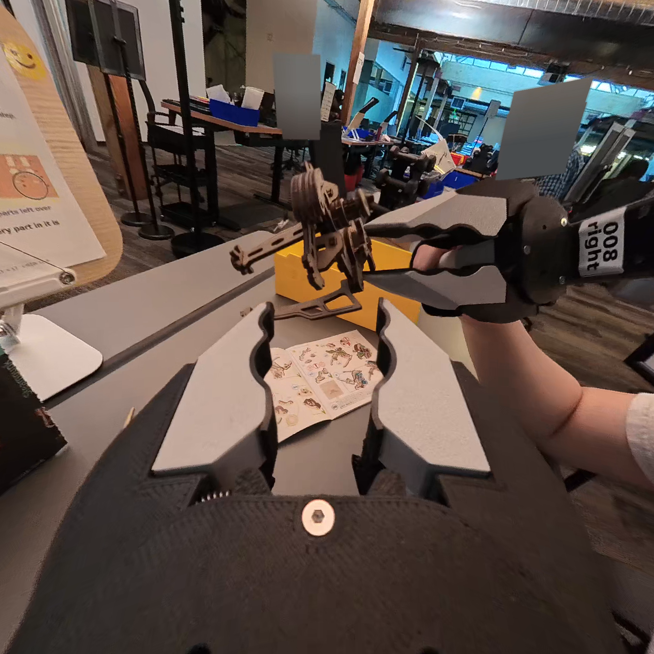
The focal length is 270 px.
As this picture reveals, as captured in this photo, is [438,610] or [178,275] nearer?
[438,610]

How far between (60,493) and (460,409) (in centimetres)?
34.6

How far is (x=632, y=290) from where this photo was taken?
3.09 meters

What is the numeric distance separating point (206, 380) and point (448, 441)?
7.0 centimetres

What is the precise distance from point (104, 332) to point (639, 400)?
2.184ft

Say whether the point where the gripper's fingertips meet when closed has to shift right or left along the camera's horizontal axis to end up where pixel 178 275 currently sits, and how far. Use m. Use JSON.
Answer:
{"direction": "left", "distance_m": 0.293}

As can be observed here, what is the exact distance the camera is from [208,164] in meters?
2.19

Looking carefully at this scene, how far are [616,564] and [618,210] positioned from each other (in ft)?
1.76

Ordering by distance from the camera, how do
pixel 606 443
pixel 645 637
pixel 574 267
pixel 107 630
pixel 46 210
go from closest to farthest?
pixel 107 630 < pixel 574 267 < pixel 46 210 < pixel 606 443 < pixel 645 637

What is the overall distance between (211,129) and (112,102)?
1.937ft

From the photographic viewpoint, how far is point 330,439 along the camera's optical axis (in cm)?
34.0

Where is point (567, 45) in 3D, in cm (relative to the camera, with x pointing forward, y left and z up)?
(401.4, -352.5, 412.3)

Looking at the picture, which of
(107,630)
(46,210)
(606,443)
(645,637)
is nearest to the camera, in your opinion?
(107,630)

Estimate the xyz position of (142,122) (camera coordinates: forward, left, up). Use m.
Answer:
(3.656, 2.457, 2.725)

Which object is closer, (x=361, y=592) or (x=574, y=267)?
(x=361, y=592)

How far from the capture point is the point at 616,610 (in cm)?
35.9

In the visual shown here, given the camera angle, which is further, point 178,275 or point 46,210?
point 178,275

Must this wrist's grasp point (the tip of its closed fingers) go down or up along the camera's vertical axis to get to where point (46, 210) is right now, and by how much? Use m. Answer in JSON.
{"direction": "up", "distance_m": 0.093}

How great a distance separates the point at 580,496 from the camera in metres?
1.18

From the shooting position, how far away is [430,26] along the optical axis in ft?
14.86

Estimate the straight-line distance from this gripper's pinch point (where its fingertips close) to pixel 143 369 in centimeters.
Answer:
32.6

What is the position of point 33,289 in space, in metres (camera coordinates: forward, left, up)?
(0.240, 0.256, 0.033)

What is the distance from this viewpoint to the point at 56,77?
117.79 inches

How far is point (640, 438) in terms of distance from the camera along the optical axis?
0.28 meters

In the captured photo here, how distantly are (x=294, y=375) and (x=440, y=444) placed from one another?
339mm

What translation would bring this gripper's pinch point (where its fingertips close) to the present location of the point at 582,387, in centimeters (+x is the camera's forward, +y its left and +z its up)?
(18.4, -31.4, -8.9)

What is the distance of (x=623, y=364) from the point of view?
6.724 ft
